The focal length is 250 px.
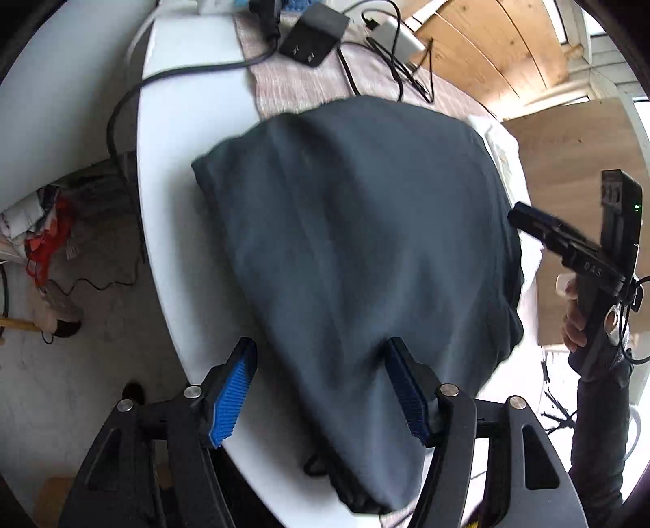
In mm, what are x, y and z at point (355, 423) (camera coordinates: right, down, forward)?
(15, 69, 101)

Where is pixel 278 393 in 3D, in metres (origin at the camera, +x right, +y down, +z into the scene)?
(-0.025, 0.069, 0.131)

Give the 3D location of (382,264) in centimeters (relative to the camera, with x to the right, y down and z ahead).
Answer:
(2.7, -0.4, 10.9)

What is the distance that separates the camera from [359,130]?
11.7 centimetres

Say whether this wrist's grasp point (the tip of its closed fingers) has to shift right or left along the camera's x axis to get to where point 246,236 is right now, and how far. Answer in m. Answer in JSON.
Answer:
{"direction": "left", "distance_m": 0.030}

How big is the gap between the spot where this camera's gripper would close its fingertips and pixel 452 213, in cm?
11.9

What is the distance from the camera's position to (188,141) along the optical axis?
0.114 meters

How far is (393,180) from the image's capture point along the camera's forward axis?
122 mm

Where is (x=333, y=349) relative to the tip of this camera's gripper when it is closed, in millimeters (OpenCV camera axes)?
(5, -3, -29)

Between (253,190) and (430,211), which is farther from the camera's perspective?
(430,211)

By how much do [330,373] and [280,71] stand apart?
0.676ft

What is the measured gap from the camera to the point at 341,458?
9.6 cm

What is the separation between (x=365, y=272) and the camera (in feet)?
0.355

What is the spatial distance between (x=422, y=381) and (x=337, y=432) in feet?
0.156

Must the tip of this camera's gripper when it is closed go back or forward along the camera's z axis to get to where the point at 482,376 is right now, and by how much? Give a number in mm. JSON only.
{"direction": "forward", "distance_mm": 53}

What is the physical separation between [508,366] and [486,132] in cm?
35.1

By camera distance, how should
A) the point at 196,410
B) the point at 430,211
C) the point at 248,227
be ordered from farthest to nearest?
the point at 430,211
the point at 248,227
the point at 196,410

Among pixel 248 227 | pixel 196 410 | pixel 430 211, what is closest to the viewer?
pixel 196 410

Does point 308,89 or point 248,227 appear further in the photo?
point 308,89

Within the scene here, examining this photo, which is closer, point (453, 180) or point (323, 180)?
point (323, 180)

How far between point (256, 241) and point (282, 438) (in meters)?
0.118

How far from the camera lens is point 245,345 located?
0.103 metres

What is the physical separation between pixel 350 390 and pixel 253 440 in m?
0.073

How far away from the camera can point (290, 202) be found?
0.340ft

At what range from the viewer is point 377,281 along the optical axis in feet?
0.356

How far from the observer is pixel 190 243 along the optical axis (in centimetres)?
11.4

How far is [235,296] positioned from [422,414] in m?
0.102
